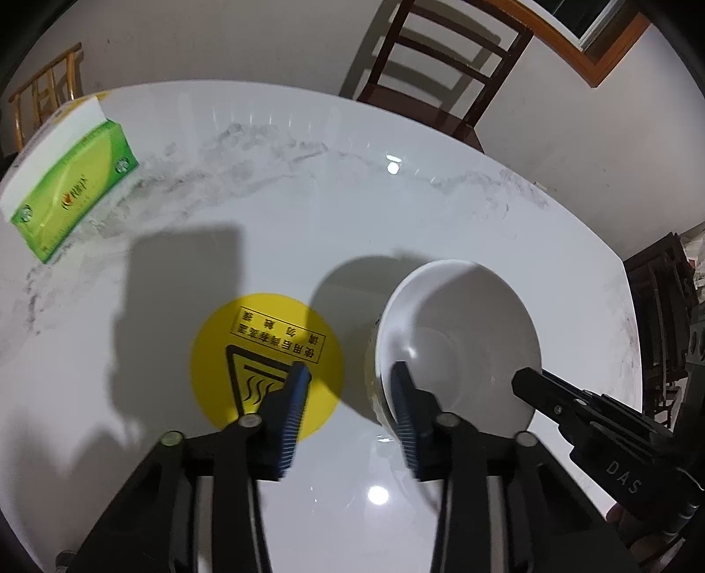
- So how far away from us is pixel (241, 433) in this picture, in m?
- About 0.069 m.
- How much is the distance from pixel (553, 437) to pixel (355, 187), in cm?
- Roughly 31.5 cm in a straight line.
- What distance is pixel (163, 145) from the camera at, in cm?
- Somewhere near 19.0 cm.
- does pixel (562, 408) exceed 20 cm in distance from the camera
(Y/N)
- N
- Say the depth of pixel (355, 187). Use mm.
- 223 mm from the camera.
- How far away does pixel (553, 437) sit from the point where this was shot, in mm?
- The depth is 192 mm.
